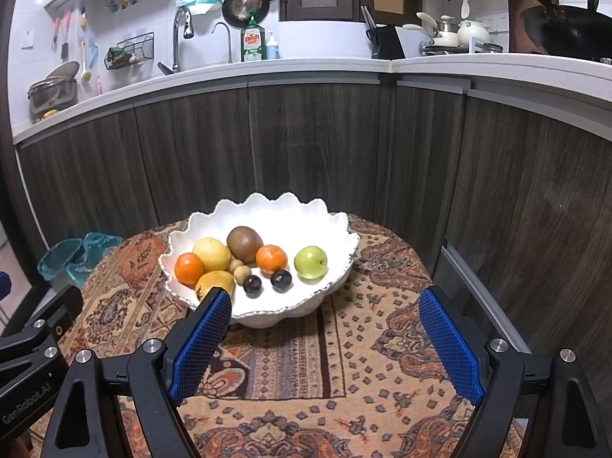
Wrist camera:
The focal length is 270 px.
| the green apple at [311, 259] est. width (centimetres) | 5 |
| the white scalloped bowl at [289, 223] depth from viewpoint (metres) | 0.48 |
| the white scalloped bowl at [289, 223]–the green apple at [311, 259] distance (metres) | 0.13 |
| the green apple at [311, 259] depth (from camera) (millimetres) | 371 |
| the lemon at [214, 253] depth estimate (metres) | 0.37 |
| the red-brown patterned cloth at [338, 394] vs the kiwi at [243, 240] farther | kiwi |
